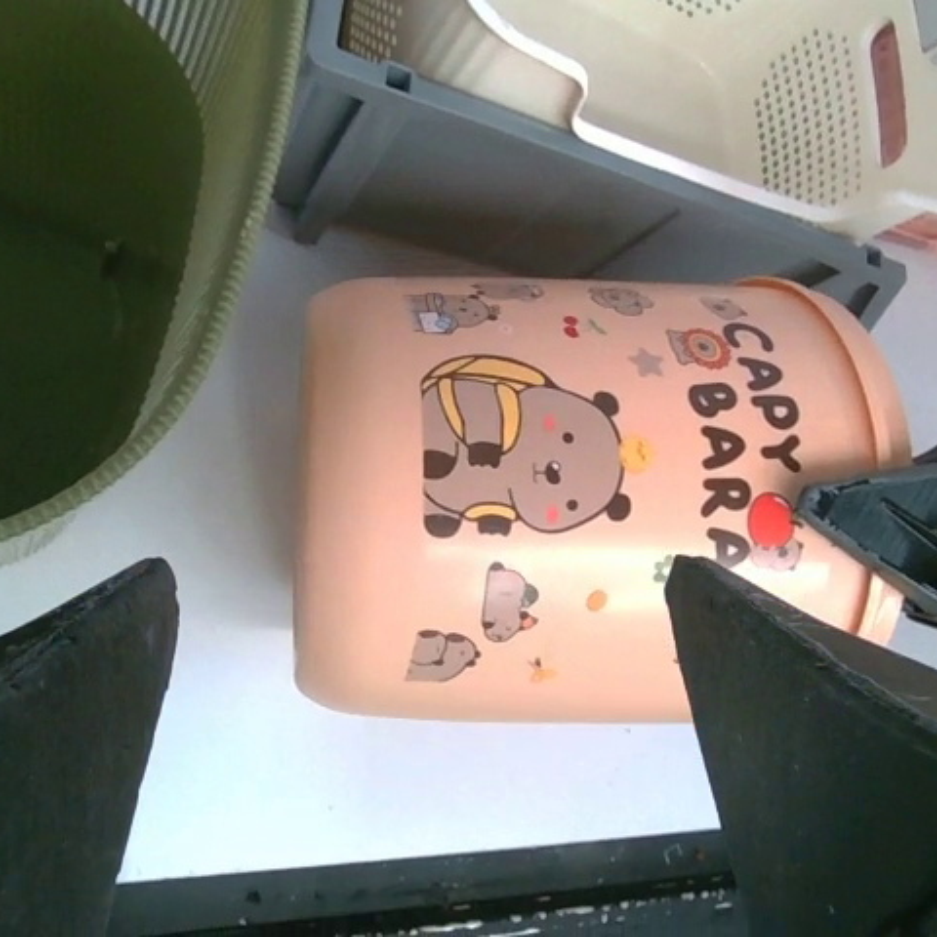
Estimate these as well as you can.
> How far do the fingertips need to slide left or right to match up with the bucket at <574, 430>?
Right: 5.8cm
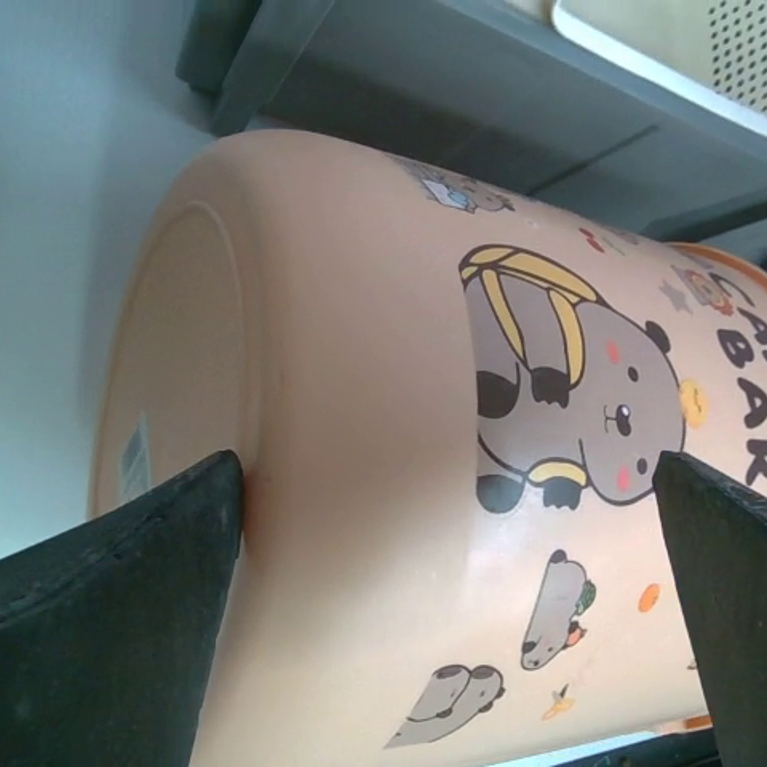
> How far do the fingertips need to slide left or right to match up with the bucket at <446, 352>?
Left: 0.2cm
